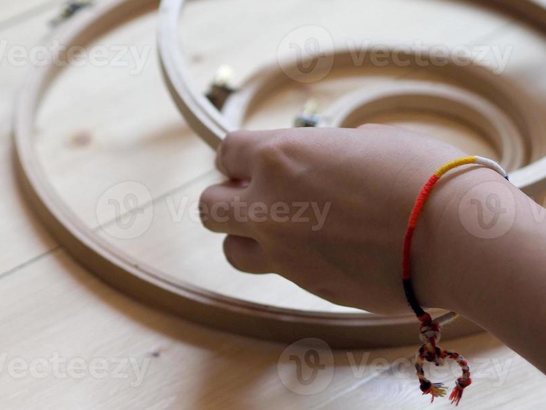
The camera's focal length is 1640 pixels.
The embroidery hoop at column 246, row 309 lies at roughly 60 centimeters from the camera.
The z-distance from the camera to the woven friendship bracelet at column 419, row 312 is 55 centimeters.
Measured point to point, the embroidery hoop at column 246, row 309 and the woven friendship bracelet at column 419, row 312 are 8 centimeters apart.
